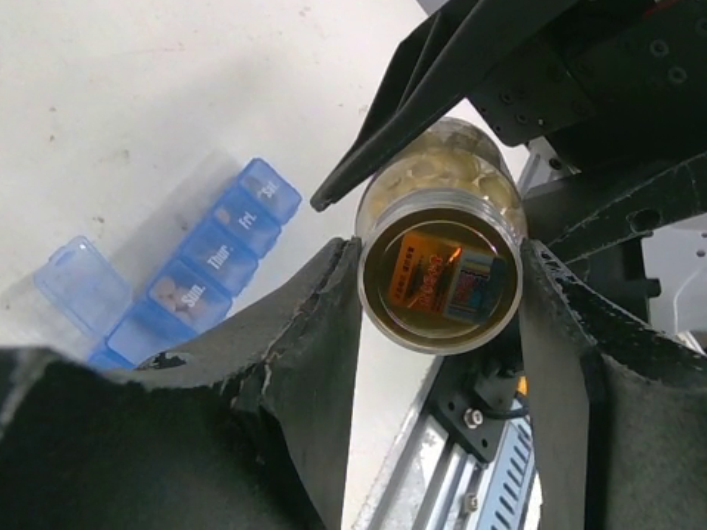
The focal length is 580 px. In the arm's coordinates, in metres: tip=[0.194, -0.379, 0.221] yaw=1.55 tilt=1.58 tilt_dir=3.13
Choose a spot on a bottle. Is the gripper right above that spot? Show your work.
Bottle: pixel (439, 219)
Spot straight below the gripper: (442, 251)
Offset right in the picture ≈ -0.011 m
Offset up in the picture ≈ 0.000 m
Picture right, in the arm's axes = (cos(yaw), sin(yaw)) = (cos(1.55), sin(1.55)) = (0.021, 1.000)
Picture up, in the arm's axes = (-sin(yaw), cos(yaw)) = (-1.000, 0.021)
Move = offset right × picture right + offset up × picture up = -0.011 × (0.021, 1.000) + 0.000 × (-1.000, 0.021) = (0.000, -0.011) m
Target = tip + move = (0.194, -0.379) + (0.000, -0.011) = (0.194, -0.390) m
Distance to move = √(0.000² + (-0.011)²) = 0.011 m
Lined up (within 0.02 m)? 0.011 < 0.02, so yes
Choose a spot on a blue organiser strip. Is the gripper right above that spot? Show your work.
Blue organiser strip: pixel (186, 300)
Spot straight below the gripper: (442, 251)
Offset right in the picture ≈ 0.003 m
Offset up in the picture ≈ 0.054 m, ignoring height (the point only appears below the landing spot because of the viewpoint)
Picture right, in the arm's axes = (cos(yaw), sin(yaw)) = (cos(1.55), sin(1.55)) = (0.021, 1.000)
Picture up, in the arm's axes = (-sin(yaw), cos(yaw)) = (-1.000, 0.021)
Move = offset right × picture right + offset up × picture up = 0.003 × (0.021, 1.000) + 0.054 × (-1.000, 0.021) = (-0.054, 0.004) m
Target = tip + move = (0.194, -0.379) + (-0.054, 0.004) = (0.140, -0.375) m
Distance to move = √((-0.054)² + 0.004²) = 0.054 m
Lined up (within 0.02 m)? 0.054 ≥ 0.02, so no
